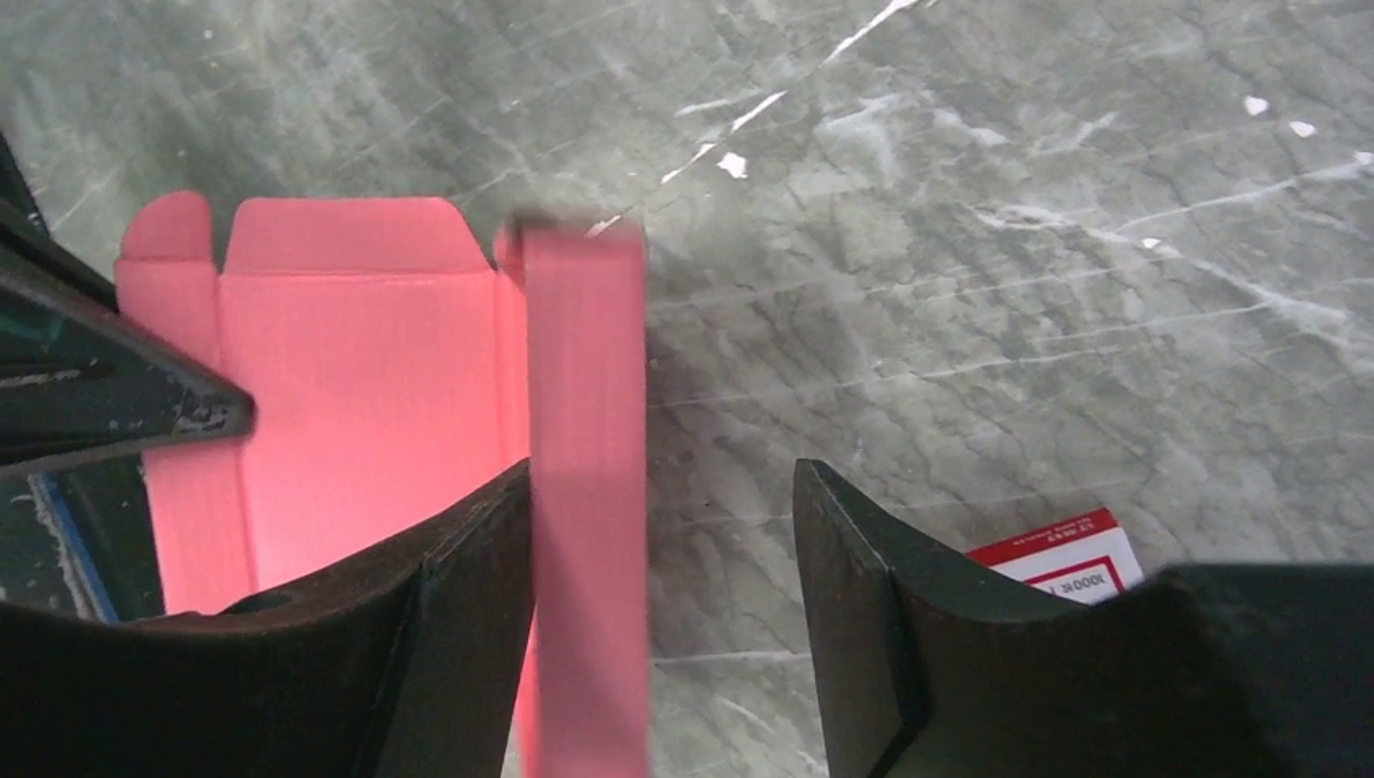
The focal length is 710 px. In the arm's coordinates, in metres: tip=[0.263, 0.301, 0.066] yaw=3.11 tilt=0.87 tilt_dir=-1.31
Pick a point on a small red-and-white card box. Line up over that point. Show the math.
Small red-and-white card box: pixel (1071, 558)
Going straight down, the gripper lands at: (672, 473)
Error right in the image ~ 0.083 m
Error up in the image ~ -0.022 m
Image right, in the arm's axes = (cos(yaw), sin(yaw)) = (cos(3.11), sin(3.11)) = (-1.000, 0.032)
Image up, in the arm's axes = (-sin(yaw), cos(yaw)) = (-0.032, -1.000)
Move = error right * image right + error up * image up = 0.083 * (-1.000, 0.032) + (-0.022) * (-0.032, -1.000) = (-0.082, 0.025) m
Goal = tip + move = (0.263, 0.301) + (-0.082, 0.025) = (0.181, 0.326) m
Length of the move = sqrt((-0.082)**2 + 0.025**2) = 0.086 m
Lined up before the move (within 0.02 m)? 0.086 >= 0.02, so no
